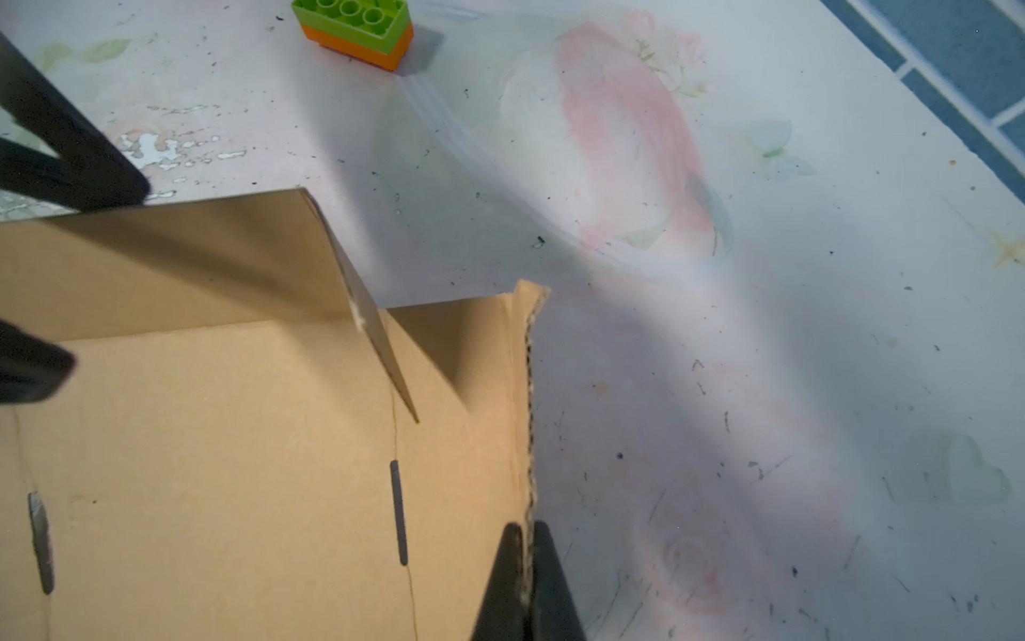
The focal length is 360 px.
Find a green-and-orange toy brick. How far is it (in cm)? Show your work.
Pixel: (355, 28)
Edge pixels: (306, 35), (414, 35)
Span in pixels = 414 - 306 = 108 px
Physical span ≈ 7.1 cm
Distance = focal length * physical span / span in pixels = 360 * 7.1 / 108 = 23.7 cm
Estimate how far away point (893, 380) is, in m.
0.20
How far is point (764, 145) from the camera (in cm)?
24.0
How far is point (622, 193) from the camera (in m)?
0.23
